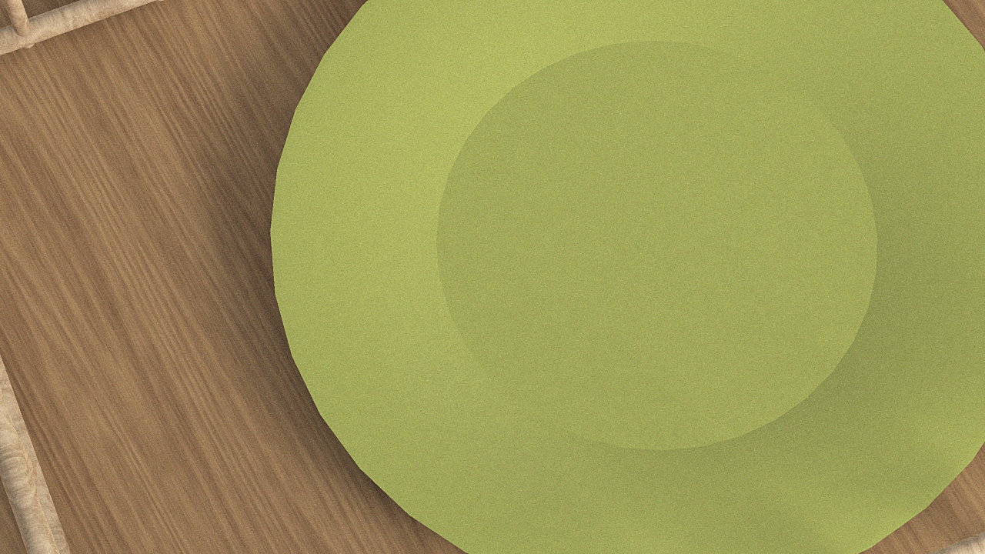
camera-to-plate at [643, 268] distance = 946 millimeters
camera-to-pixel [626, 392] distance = 931 millimeters
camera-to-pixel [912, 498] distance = 906 millimeters
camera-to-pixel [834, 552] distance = 900 millimeters
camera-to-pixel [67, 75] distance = 976 millimeters
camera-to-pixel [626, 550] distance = 904 millimeters
